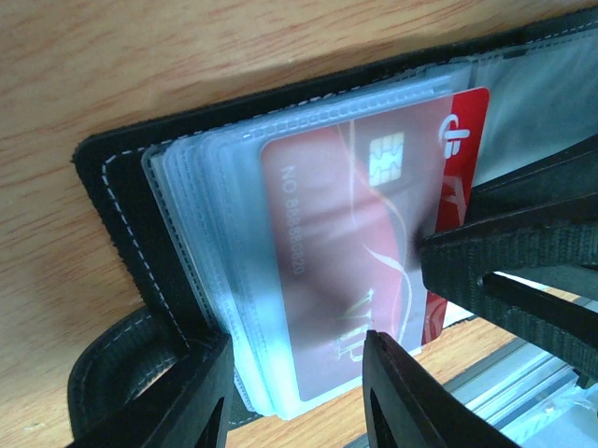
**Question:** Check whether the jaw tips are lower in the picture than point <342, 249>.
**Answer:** yes

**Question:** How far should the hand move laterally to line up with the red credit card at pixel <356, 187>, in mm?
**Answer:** right 12 mm

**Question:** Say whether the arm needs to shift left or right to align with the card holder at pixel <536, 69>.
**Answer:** right

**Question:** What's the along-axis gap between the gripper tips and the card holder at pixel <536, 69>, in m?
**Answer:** 0.027 m

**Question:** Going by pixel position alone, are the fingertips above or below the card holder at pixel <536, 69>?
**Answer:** below

